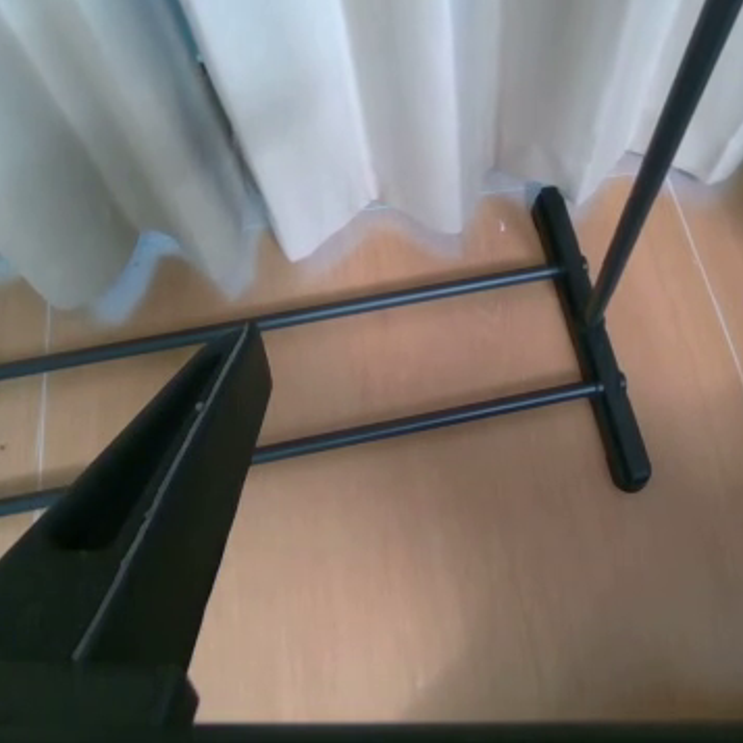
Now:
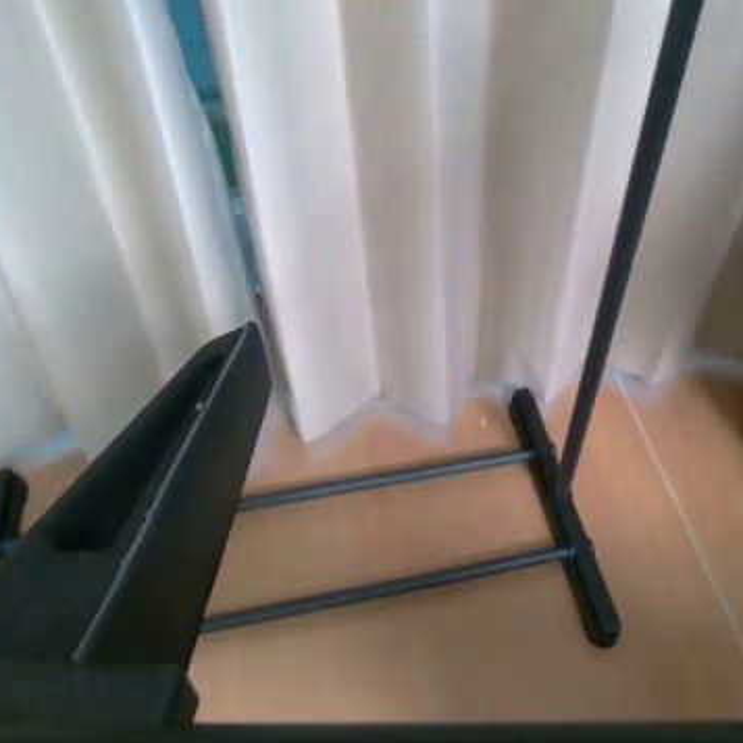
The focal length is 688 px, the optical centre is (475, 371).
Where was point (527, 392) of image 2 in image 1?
[555, 192]
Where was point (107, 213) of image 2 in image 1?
out of view
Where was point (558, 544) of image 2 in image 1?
[586, 378]
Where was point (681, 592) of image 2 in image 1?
[721, 432]
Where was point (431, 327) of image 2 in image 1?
[438, 117]
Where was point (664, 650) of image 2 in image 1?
[698, 496]
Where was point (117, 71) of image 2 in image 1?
out of view
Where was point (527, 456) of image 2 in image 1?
[553, 273]
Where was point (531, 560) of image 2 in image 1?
[554, 398]
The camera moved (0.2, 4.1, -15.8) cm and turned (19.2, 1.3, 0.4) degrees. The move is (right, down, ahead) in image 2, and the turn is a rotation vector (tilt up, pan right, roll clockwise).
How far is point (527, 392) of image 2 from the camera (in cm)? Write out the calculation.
Match in image 1: (555, 192)
Lens distortion: small
With the camera's turn undone = (555, 192) rotated by (-19.2, -1.3, -0.4) degrees = (537, 426)
Disparity in y = 426 − 392 = 34 px
Pixels from centre = 426 − 371 = 55 px
Depth = (focal length × move down − pixels from centre × move ahead) / disparity = (688 × 4.1 − 55 × (-15.8)) / 34 = (2820.8 − (-869)) / 34 = 3689.8 / 34 = 108.5 cm
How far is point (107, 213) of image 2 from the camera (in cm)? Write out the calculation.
Match in image 1: out of view, so can't triangulate
Depth ≈ 72.4 cm
